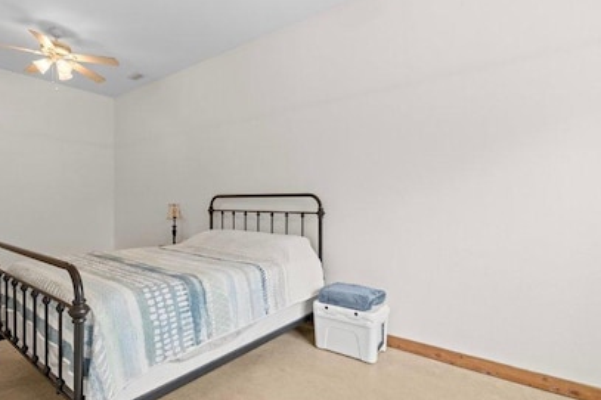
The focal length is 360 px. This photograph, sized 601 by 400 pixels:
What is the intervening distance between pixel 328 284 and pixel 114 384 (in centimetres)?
218

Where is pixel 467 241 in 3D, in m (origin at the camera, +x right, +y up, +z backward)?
(1.21, -0.31, -2.86)

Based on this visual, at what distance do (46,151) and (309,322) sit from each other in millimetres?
4477

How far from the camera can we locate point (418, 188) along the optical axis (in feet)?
10.0

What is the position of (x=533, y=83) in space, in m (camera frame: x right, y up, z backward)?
(1.53, 0.78, -2.65)

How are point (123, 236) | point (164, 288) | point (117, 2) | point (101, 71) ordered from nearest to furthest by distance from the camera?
point (164, 288), point (117, 2), point (101, 71), point (123, 236)

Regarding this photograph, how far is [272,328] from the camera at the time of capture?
9.54 feet

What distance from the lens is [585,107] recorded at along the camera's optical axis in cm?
251

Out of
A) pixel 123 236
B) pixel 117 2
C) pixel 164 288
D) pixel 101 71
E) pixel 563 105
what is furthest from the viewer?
pixel 123 236

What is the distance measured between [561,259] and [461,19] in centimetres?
183

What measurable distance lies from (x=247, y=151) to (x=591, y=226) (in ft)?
9.77

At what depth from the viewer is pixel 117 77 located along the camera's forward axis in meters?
4.88

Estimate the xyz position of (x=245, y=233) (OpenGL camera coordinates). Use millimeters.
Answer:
(-563, -337, -3500)

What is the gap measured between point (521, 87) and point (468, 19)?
66cm

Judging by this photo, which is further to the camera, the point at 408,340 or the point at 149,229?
the point at 149,229

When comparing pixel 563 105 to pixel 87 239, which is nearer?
pixel 563 105

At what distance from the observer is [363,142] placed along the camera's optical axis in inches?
130

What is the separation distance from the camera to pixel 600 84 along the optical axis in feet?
8.11

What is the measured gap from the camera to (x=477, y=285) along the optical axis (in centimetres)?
282

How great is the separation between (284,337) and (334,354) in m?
0.54

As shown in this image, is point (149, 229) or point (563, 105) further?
point (149, 229)

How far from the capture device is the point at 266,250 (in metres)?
3.16

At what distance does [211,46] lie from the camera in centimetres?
410
